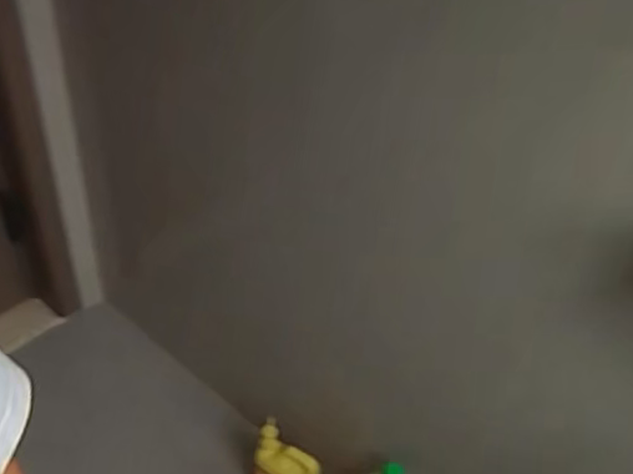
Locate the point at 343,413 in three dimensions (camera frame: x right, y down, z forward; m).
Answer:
(0.062, 0.415, 1.574)

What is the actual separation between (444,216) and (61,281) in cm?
120.0

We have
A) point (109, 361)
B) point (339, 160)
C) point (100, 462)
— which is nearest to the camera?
point (339, 160)

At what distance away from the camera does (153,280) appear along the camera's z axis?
183.0cm

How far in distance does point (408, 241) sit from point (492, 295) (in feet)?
0.639

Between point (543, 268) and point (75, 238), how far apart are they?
3.988ft

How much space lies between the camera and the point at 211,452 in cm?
169.5

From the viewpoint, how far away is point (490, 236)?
1.272m

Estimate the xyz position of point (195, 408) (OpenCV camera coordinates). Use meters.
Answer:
(-0.314, 0.449, 1.758)

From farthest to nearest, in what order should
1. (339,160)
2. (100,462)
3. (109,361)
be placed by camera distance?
(109,361) → (100,462) → (339,160)

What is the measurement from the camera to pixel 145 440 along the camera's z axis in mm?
1707

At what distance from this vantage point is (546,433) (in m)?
1.385

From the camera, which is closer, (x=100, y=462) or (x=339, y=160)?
(x=339, y=160)

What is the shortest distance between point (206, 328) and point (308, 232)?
384 millimetres

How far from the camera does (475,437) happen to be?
1.451 m

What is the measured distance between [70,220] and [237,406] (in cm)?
65.2

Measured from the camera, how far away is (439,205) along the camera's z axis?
4.144 ft

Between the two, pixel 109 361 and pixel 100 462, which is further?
pixel 109 361

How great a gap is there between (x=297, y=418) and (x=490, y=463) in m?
0.462

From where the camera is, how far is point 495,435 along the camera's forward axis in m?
1.430

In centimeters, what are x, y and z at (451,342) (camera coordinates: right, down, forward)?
(27.9, 22.3, 141.9)

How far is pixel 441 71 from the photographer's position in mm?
1047
